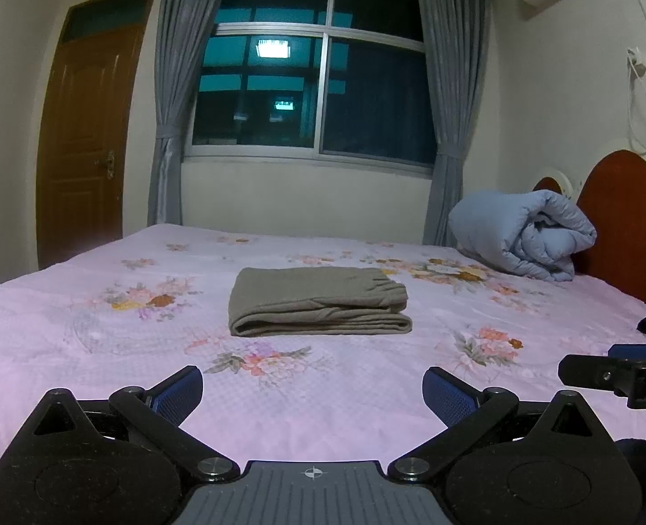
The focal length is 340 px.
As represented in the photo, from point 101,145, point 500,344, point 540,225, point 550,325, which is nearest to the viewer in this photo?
point 500,344

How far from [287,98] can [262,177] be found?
1.811 feet

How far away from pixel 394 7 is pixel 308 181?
146.7cm

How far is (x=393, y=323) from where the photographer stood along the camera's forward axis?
1.786 feet

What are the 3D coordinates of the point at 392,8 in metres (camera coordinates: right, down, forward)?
(0.491, -1.807, 1.851)

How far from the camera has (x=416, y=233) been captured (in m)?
2.099

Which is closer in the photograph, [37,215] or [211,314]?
[211,314]

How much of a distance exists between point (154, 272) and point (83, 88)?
6.583 ft

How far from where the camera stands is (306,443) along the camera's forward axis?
25.5cm

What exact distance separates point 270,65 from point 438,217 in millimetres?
1443

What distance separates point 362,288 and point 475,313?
9.99 inches

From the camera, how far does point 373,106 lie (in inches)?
78.96

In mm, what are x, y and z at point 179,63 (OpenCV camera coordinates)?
(-833, -1207, 1628)

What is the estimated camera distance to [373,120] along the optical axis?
2.024 meters

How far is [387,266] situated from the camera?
1.033 metres

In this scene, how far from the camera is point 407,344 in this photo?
0.490 m

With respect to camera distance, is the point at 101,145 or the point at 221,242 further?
the point at 101,145

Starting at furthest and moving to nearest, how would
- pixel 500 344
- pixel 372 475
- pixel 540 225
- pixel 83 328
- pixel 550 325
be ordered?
pixel 540 225
pixel 550 325
pixel 500 344
pixel 83 328
pixel 372 475

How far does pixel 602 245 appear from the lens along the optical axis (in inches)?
40.95

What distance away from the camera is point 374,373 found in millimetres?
394

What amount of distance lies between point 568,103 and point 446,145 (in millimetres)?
841

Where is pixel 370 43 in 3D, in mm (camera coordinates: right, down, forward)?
(323, -1478, 1910)

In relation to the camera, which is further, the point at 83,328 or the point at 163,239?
the point at 163,239
